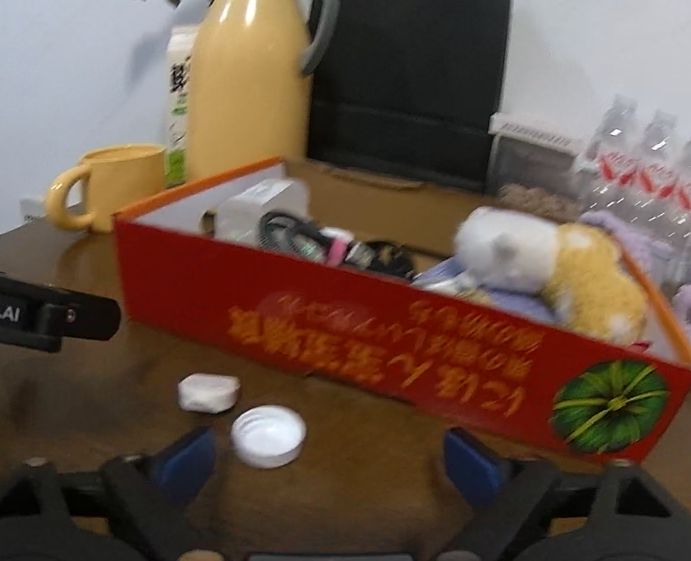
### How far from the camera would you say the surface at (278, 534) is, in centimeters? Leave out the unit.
14.5

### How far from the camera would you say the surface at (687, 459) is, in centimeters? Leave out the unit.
19.4

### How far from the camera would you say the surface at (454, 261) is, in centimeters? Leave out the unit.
31.0

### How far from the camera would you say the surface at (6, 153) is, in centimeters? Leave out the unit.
101.9

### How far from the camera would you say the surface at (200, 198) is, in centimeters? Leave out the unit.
31.3

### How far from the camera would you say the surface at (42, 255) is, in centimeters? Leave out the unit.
34.7

